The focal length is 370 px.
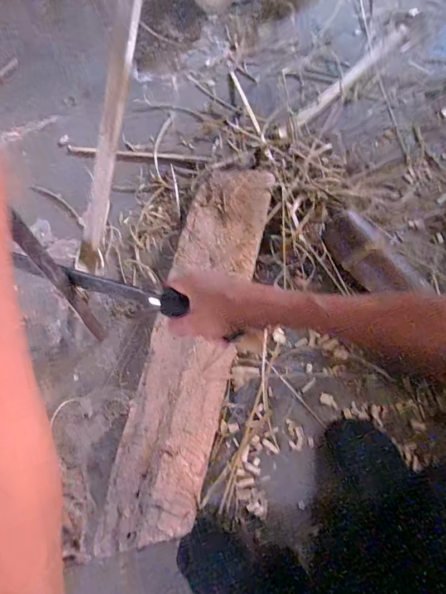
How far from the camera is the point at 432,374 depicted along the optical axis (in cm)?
53.9

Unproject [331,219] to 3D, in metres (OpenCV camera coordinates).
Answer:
(0.167, -0.120, 0.574)

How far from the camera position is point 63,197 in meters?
0.623

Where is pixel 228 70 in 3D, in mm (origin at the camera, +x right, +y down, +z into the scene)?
(10, -422, 692)

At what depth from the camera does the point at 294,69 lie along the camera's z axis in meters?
0.684

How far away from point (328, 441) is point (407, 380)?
0.148 m

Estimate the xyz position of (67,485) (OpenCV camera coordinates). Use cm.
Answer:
(-22.0, 26.6, 52.5)

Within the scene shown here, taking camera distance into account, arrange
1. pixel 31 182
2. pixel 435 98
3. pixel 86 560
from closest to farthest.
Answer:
pixel 86 560 < pixel 31 182 < pixel 435 98

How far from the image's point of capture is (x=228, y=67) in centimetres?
69.4

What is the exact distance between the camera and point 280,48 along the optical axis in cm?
70.0

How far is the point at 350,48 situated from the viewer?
705 millimetres

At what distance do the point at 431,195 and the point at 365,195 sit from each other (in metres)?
0.120

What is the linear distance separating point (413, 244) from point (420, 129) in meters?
0.228

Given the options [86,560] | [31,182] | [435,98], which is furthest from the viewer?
[435,98]

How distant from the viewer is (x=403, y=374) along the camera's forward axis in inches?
21.77

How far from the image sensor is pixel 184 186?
621 mm

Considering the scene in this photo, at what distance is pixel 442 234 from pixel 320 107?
0.994 feet

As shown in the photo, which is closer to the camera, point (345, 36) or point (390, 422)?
point (390, 422)

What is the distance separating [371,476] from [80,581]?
41.9cm

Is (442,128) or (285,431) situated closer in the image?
(285,431)

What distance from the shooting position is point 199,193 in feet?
1.958

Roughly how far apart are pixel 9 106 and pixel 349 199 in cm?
62.1

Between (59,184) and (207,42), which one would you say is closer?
(59,184)
